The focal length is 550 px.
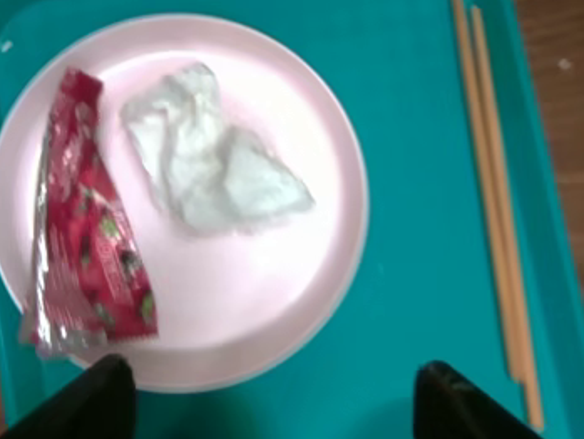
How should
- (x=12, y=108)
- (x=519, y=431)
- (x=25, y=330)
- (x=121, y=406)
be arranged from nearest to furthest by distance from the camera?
(x=519, y=431) < (x=121, y=406) < (x=25, y=330) < (x=12, y=108)

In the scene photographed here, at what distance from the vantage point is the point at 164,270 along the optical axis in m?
0.283

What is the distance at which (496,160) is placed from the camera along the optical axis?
31.4 centimetres

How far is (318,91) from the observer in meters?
0.281

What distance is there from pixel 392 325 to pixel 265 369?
77 mm

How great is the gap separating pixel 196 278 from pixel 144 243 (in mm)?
33

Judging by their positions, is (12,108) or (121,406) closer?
(121,406)

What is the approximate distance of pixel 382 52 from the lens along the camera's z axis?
0.310 m

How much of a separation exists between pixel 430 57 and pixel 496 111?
4.9 centimetres

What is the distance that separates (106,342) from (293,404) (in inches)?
4.05

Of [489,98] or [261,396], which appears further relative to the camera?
[489,98]

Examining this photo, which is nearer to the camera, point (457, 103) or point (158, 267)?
point (158, 267)

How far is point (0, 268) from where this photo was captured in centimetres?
25.3

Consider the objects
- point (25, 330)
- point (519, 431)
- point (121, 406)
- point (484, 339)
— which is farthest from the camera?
point (484, 339)

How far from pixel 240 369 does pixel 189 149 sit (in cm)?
11.0

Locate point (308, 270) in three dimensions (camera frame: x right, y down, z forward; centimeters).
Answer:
(0.9, 2.7, 29.1)

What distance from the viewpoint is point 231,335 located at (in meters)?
0.285

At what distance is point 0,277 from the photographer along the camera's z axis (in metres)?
0.263

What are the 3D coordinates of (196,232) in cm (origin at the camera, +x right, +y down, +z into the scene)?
(-5.0, 0.6, 28.6)

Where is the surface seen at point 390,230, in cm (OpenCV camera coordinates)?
(5.5, 0.6, 30.6)

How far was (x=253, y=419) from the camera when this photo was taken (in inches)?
11.42

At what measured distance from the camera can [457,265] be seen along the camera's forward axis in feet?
1.023

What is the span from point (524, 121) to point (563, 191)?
0.052 m
